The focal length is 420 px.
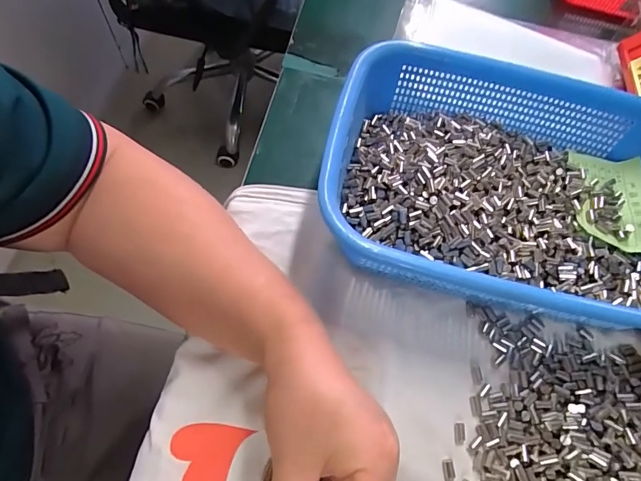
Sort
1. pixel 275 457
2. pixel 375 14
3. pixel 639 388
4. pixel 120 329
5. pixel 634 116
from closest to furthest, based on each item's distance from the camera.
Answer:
1. pixel 275 457
2. pixel 639 388
3. pixel 634 116
4. pixel 120 329
5. pixel 375 14

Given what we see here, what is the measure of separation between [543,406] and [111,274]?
0.308 m

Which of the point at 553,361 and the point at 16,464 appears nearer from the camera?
the point at 553,361

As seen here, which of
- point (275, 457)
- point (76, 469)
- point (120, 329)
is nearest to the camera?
point (275, 457)

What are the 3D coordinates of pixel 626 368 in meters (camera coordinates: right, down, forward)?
(0.229, 0.096, 0.299)

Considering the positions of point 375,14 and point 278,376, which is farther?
point 375,14

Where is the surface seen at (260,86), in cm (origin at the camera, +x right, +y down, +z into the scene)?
(-19.0, -49.5, 134.5)

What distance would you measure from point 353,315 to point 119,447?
0.269m

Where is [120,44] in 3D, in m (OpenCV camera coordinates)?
(-0.606, -0.597, 1.298)

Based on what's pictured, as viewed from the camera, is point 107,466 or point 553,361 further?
point 107,466

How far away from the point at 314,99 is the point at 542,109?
0.210 meters

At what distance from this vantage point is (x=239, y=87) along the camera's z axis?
1.353 meters

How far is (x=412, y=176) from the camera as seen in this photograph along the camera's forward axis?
317 millimetres

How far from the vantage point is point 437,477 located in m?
0.263

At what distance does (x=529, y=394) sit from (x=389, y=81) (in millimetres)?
273

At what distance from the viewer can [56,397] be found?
390 mm

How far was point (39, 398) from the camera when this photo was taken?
1.232 ft

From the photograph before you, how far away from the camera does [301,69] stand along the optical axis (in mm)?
424

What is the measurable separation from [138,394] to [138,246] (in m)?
0.208

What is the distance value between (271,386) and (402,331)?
0.384 feet

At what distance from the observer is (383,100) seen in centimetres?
36.9

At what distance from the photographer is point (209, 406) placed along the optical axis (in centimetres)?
27.2

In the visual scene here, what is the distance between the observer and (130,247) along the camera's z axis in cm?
27.2
